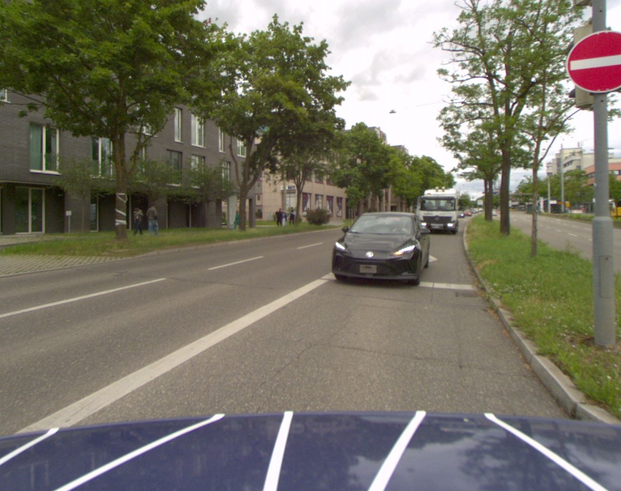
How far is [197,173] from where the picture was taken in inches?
1091

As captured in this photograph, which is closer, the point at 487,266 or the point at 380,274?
the point at 380,274

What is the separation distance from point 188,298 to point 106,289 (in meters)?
2.04

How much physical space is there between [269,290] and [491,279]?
15.4 feet

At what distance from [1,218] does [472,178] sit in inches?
1768

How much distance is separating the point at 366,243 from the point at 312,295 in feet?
6.62

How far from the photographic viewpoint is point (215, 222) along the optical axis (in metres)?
33.5

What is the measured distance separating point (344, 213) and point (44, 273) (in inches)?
2119

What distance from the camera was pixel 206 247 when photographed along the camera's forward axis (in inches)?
582

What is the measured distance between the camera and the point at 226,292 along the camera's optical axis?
786 centimetres

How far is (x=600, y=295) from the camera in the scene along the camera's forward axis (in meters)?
7.18

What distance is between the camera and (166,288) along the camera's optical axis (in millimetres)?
7949

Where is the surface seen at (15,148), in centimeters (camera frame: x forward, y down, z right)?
(1903, -502, -1523)

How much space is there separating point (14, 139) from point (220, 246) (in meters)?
13.3

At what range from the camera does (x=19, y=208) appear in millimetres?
20954

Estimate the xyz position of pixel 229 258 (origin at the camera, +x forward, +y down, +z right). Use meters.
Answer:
(12.93, 0.41, -2.73)

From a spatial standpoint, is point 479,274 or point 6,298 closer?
point 6,298

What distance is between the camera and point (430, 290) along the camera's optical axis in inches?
350

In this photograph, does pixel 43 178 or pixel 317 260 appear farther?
pixel 43 178

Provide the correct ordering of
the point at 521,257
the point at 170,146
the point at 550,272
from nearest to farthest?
1. the point at 550,272
2. the point at 521,257
3. the point at 170,146

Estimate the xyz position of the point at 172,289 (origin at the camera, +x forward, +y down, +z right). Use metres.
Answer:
(7.96, 0.89, -2.84)

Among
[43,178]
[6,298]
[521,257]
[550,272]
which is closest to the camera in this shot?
[6,298]

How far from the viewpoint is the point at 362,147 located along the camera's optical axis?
4567 centimetres
